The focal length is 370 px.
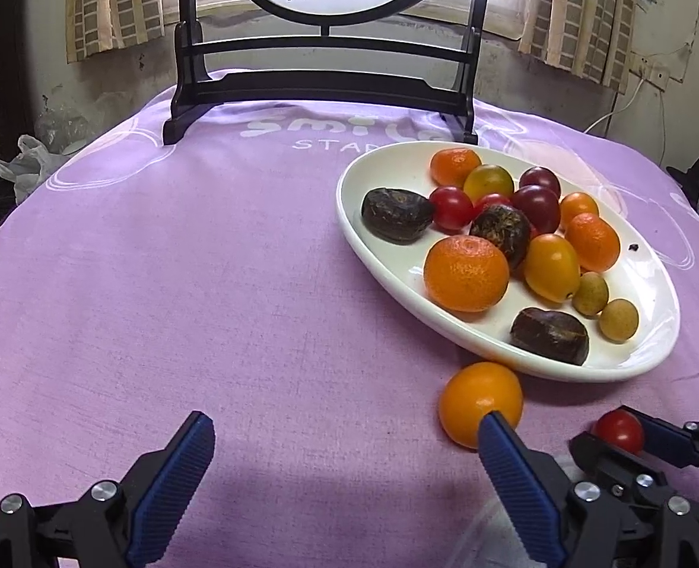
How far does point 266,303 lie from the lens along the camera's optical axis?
0.194m

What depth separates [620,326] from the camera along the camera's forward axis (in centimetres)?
17.1

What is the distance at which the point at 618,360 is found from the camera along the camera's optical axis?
0.547 feet

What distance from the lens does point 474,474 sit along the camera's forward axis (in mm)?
134

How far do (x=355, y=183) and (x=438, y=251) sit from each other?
0.093 m

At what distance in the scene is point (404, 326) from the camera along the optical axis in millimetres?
191

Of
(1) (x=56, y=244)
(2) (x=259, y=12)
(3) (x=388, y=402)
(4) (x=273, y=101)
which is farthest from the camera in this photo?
(2) (x=259, y=12)

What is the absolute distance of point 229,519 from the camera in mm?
114

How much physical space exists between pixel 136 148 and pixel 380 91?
29.1 cm

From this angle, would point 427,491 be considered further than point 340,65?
No

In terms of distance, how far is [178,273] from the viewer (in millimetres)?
206

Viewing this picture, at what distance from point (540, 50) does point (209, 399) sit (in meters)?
1.027

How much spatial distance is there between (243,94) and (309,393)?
0.399 m

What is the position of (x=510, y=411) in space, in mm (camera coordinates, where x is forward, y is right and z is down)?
(129, 65, 50)

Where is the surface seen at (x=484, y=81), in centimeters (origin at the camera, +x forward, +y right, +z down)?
(90.2, 39.2, -60.2)

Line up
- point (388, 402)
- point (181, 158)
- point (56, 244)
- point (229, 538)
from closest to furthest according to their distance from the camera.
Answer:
point (229, 538) < point (388, 402) < point (56, 244) < point (181, 158)

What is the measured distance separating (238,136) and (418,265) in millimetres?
258

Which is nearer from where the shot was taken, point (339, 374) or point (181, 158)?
point (339, 374)

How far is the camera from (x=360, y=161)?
25.8cm

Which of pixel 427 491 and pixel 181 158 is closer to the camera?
pixel 427 491

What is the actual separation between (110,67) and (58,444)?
4.140 feet

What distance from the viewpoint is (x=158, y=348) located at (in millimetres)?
167

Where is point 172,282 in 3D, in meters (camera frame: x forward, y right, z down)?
(0.200, -0.105, -0.002)
